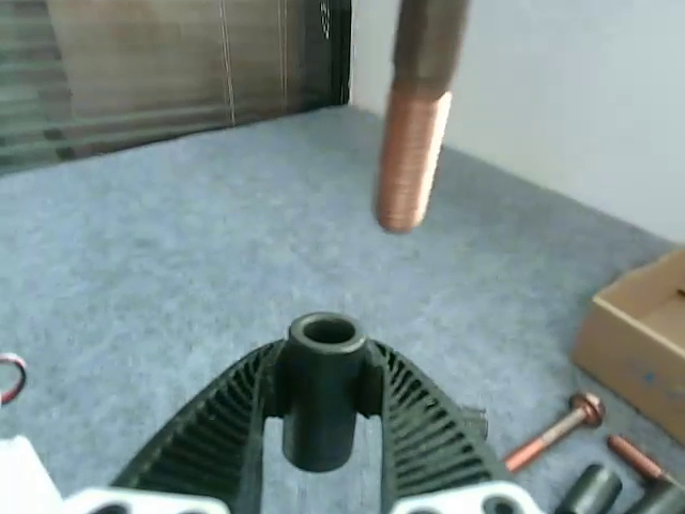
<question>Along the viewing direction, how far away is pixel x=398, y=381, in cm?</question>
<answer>About 10.8 cm</answer>
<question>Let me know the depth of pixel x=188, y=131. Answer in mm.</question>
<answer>About 677 mm</answer>
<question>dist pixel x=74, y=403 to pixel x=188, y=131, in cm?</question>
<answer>About 47.9 cm</answer>
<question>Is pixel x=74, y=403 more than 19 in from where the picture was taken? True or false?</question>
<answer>False</answer>
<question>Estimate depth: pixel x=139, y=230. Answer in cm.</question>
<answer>About 44.4 cm</answer>
